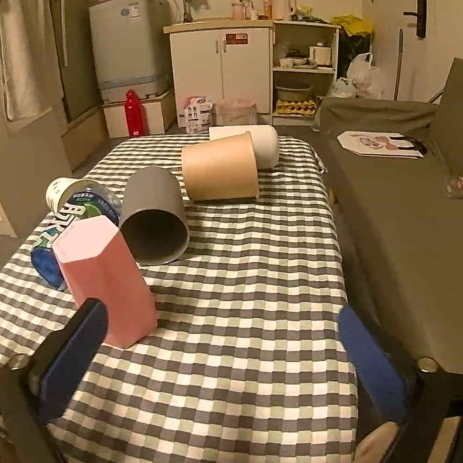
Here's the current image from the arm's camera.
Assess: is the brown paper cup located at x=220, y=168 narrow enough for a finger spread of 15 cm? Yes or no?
Yes.
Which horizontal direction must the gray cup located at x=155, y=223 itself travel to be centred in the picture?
Right.
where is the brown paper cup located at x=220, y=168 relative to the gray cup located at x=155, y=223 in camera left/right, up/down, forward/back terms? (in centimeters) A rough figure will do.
Right 8 cm, up 6 cm and forward 0 cm.
